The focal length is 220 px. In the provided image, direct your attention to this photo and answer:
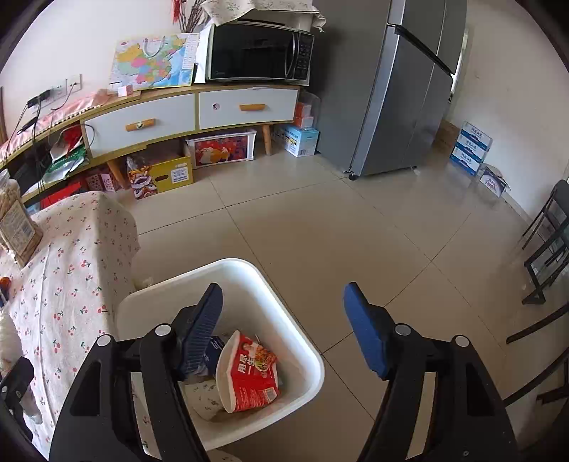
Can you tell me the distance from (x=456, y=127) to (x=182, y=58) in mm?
2778

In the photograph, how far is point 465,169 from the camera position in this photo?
186.0cm

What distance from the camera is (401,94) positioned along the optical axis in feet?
2.492

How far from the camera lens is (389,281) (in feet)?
2.098

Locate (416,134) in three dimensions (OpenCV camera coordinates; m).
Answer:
(0.799, -0.587, 1.056)

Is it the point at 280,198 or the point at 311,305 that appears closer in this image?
the point at 311,305

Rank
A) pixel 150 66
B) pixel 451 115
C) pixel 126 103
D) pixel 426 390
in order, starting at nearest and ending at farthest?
1. pixel 426 390
2. pixel 126 103
3. pixel 150 66
4. pixel 451 115

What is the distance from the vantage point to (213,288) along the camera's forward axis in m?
0.098

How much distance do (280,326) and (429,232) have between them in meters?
0.900

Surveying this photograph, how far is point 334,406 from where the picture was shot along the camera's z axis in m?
0.370

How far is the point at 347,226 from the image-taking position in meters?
0.802

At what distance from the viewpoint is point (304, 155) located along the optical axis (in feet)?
3.887

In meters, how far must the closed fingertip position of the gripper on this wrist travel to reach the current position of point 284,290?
0.470

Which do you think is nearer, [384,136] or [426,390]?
[426,390]

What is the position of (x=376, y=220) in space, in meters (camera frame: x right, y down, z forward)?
(0.377, -0.046, 0.853)

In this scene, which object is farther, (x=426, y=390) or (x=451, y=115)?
(x=451, y=115)

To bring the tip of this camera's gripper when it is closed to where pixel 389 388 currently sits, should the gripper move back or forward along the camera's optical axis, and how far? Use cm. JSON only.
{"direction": "back", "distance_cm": 8.2}

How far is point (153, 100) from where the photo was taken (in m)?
0.605

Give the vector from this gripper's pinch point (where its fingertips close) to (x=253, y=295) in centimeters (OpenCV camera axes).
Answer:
(-4.9, 5.9, 19.0)

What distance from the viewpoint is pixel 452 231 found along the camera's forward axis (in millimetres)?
898

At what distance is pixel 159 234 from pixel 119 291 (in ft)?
1.367

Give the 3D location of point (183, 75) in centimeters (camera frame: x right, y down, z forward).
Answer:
(-44.2, -68.2, 69.9)

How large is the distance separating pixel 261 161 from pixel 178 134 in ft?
1.468

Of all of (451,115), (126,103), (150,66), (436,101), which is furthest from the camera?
(451,115)

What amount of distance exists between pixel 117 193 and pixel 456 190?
2161mm

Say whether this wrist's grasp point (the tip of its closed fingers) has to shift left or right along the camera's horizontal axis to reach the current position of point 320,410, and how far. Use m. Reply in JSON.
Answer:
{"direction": "right", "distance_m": 0.078}

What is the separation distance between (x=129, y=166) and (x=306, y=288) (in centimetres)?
82.1
